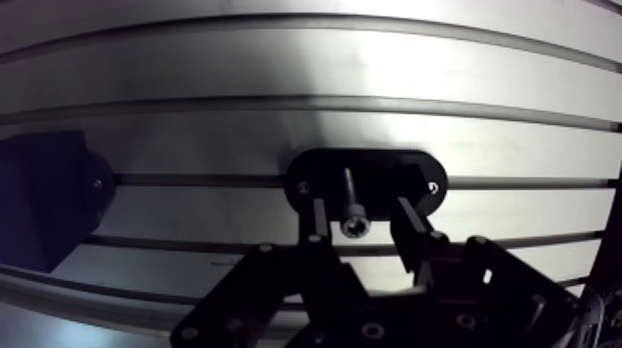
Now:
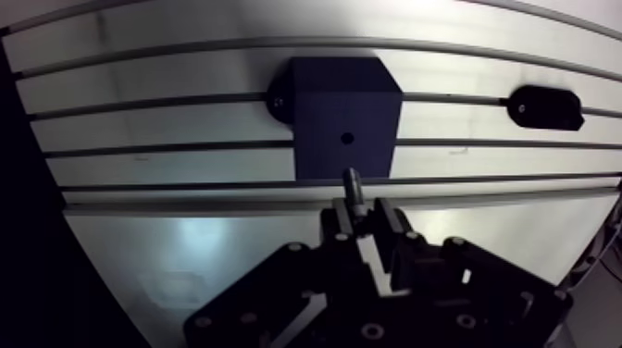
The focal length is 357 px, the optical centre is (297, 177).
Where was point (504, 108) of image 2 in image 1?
[282, 190]
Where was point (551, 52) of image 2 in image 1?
[351, 84]
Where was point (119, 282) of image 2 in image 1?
out of view
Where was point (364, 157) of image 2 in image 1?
[15, 240]
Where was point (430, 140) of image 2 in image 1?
[180, 243]
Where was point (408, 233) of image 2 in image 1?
on the gripper
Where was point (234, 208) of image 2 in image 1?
[16, 297]
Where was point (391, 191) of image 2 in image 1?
[154, 309]
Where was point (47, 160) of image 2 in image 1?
out of view
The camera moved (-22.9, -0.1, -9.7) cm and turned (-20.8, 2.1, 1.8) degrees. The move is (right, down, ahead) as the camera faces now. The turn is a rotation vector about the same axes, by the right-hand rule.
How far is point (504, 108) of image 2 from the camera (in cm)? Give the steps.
In image 1: (282, 190)
Lens distortion: too large to triangulate
Depth by eye ≈ 31.3 cm
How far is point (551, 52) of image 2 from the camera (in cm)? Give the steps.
In image 1: (351, 84)
Lens distortion: too large to triangulate
Depth by eye ≈ 27.0 cm
